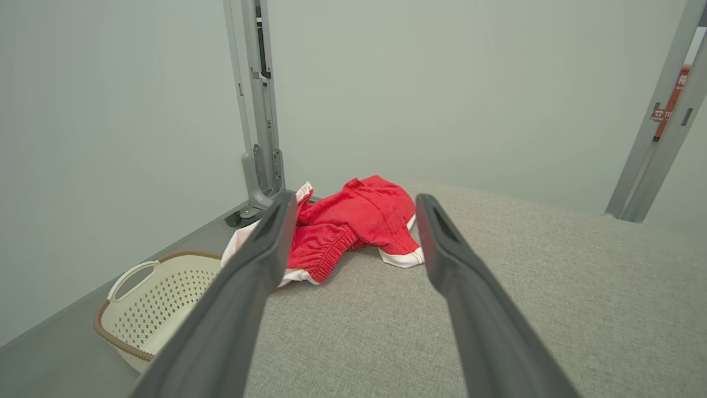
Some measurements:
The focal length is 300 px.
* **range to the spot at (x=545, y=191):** 74.2 cm
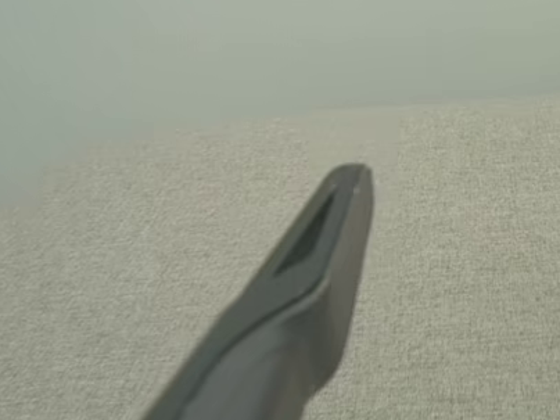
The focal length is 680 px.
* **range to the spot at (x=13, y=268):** 40.5 cm
